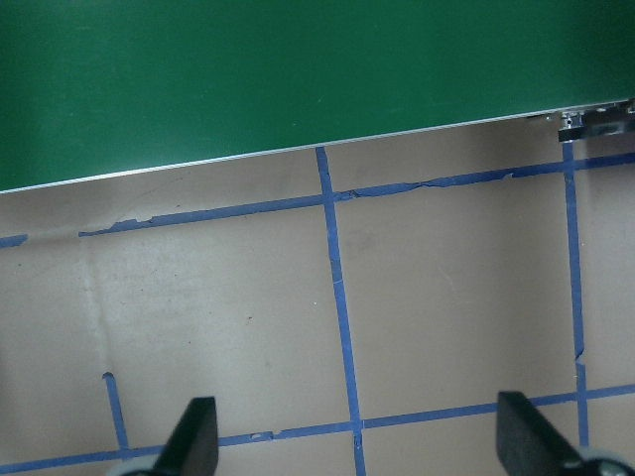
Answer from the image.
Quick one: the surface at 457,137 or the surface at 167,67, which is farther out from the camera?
the surface at 457,137

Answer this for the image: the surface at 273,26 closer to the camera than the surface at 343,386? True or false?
true

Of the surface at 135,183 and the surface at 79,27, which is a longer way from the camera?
the surface at 135,183

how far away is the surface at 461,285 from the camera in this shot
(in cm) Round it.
47 centimeters

